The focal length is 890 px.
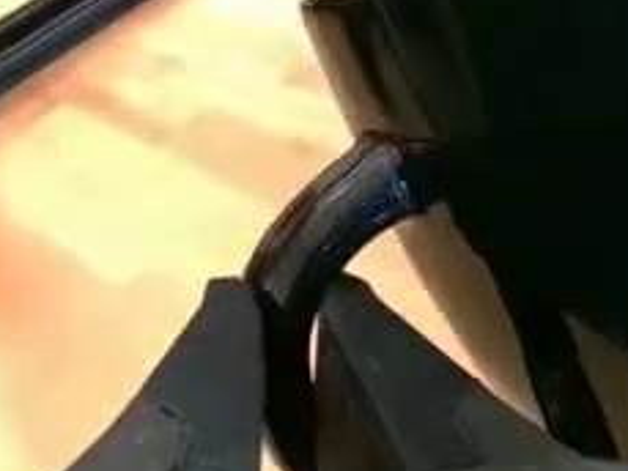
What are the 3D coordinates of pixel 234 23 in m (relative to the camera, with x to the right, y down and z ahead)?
(-0.063, -0.164, 0.678)

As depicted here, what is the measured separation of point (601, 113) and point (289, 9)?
605 mm

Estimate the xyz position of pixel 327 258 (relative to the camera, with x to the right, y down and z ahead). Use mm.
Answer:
(1, 2, 101)

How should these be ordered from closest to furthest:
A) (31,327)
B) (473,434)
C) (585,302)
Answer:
1. (473,434)
2. (585,302)
3. (31,327)

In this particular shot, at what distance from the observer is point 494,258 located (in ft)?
0.35

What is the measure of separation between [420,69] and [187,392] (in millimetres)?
46

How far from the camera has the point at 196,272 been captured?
0.49 meters

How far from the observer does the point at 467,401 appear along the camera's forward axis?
77 millimetres

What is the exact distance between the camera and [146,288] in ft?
1.60

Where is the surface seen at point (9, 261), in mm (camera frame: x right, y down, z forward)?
(-184, 16, 522)

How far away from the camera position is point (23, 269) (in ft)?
1.69

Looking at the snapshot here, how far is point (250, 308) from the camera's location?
9.7 cm

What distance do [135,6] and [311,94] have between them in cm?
22.2

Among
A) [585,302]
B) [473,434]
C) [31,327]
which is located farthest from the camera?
[31,327]

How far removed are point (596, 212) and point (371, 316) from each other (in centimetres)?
2.7

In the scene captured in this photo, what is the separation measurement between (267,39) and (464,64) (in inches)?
22.54

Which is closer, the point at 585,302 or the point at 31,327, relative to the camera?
the point at 585,302

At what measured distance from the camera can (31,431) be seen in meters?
0.43

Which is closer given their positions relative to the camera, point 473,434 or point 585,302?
point 473,434

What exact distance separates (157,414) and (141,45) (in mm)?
642

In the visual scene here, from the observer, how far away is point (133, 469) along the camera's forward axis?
63mm

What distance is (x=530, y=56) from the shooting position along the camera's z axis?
94mm
